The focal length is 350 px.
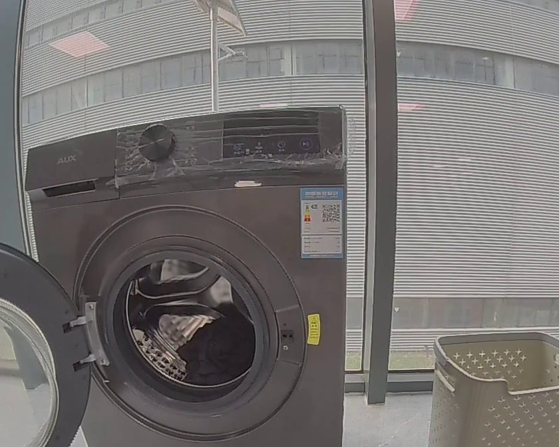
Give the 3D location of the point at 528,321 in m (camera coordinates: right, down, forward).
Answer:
(0.935, 0.323, 1.072)

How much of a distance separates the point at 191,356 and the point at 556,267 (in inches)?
50.08

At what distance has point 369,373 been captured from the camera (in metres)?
1.061

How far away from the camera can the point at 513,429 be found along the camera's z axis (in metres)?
0.555

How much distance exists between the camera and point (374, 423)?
93.7 centimetres

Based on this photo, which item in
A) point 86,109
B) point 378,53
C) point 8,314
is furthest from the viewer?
point 86,109

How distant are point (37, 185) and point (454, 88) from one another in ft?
3.809

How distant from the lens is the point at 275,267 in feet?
1.808

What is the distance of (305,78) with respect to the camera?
115.8 centimetres

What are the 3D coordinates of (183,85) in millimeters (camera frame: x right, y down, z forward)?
(-333, -492, 1207)

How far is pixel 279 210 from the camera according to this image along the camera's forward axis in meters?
0.542

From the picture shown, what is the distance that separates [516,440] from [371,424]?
0.475 meters

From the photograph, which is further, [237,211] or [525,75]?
[525,75]

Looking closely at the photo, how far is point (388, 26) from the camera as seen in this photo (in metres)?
0.984

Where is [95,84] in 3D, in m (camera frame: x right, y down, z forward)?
(-0.690, -0.553, 1.248)

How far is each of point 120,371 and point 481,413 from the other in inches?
29.26

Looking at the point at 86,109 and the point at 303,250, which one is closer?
the point at 303,250

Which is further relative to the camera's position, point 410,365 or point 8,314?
point 410,365

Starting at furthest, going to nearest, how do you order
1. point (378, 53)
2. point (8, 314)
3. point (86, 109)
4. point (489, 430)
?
point (86, 109) > point (378, 53) > point (489, 430) > point (8, 314)

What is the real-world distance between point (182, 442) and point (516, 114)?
137.1 centimetres

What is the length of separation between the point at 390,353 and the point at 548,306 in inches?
25.55

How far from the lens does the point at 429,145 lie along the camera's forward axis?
3.532 feet

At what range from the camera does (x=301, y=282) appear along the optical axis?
1.790 ft
